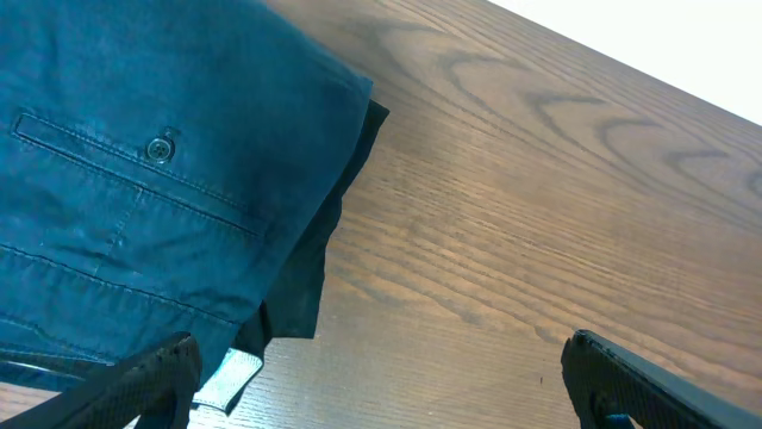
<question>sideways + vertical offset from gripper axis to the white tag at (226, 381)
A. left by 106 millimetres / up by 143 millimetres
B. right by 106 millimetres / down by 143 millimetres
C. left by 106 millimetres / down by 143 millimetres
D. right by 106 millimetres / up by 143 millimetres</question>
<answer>C. left by 106 millimetres / down by 143 millimetres</answer>
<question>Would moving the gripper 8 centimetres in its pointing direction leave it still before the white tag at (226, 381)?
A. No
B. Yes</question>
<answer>B. Yes</answer>
